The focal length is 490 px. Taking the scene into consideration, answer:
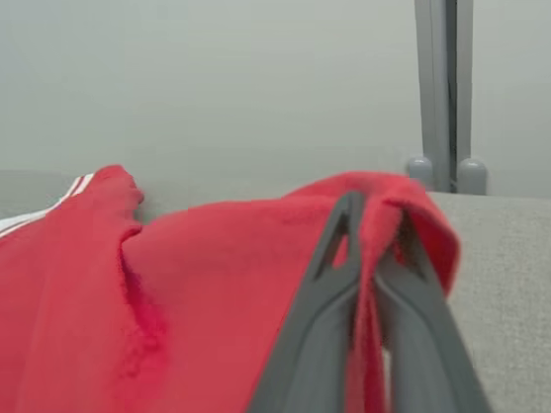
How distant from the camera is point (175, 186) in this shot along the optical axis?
0.457 meters

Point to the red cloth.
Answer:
(159, 324)

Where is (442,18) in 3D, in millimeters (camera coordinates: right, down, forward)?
(189, -218, 520)

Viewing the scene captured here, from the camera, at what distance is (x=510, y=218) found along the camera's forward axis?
0.306m

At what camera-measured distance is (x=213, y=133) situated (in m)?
0.764

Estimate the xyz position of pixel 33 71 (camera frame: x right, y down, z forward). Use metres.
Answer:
(-0.390, -0.223, 0.860)

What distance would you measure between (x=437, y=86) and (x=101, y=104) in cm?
54.5

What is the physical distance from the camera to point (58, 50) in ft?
2.651

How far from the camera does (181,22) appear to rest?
676 mm

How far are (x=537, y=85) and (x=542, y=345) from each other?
1.311ft

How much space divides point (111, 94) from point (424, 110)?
1.636 feet

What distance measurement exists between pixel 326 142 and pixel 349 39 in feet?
0.506

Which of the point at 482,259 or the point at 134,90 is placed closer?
the point at 482,259

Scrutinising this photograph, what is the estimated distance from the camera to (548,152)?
1.778 feet

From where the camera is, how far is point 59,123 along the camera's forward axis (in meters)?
0.905

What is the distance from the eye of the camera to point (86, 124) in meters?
0.879

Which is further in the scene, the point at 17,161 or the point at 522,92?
the point at 17,161
